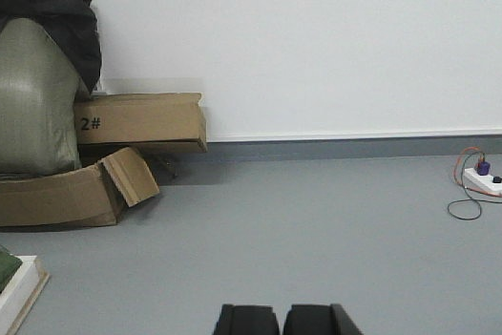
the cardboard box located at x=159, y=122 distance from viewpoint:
1943 millimeters.
